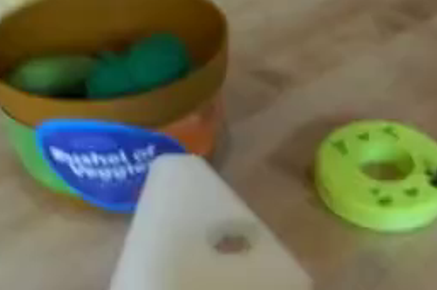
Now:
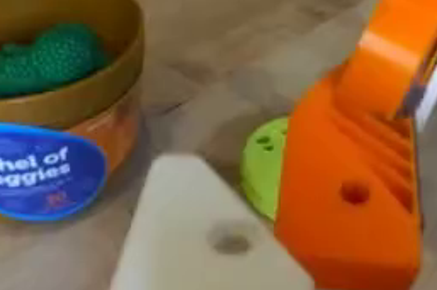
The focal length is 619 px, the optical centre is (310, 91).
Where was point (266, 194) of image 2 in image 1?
[339, 195]
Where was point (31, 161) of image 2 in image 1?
[121, 156]
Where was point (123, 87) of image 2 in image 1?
[207, 91]
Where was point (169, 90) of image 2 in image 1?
[250, 94]
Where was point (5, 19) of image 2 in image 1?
[102, 28]
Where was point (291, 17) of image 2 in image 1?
[368, 28]
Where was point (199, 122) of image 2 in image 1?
[278, 125]
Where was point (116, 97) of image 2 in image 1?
[201, 100]
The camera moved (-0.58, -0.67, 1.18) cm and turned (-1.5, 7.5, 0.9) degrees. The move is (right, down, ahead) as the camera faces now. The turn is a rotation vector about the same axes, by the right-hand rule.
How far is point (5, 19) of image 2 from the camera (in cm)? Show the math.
Same point in image 1: (102, 28)
Lens distortion: small
With the camera's turn undone = (102, 28) rotated by (1.5, -7.5, -0.9) degrees = (5, 12)
Parallax in y = 12 - 19 = -7 px, too small to triangulate
Estimated depth: about 39.2 cm
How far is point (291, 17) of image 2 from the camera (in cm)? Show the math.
Same point in image 1: (368, 28)
Lens distortion: small
With the camera's turn undone = (368, 28) rotated by (1.5, -7.5, -0.9) degrees = (286, 12)
Parallax in x = 286 - 291 = -5 px, too small to triangulate
Estimated depth: about 57.2 cm
